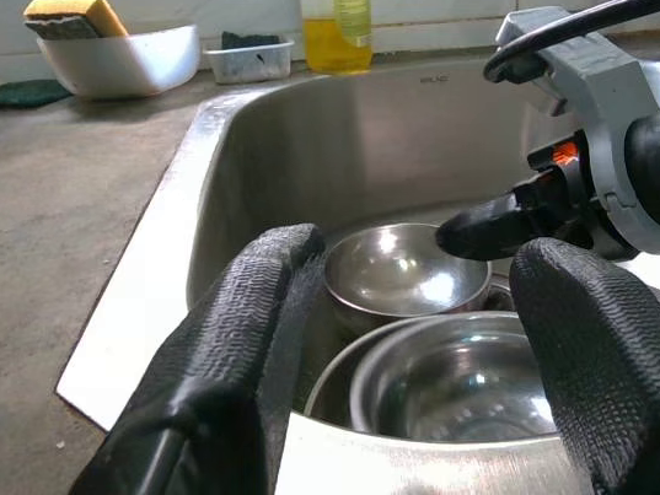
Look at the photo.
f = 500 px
How far into the scene is the small bowl near (137, 65), counting from the camera in centimetres? Return JSON.
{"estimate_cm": 42.8}
Give me the width of the small bowl near (137, 65), please. In centimetres, please. Return JSON.
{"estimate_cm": 5.4}
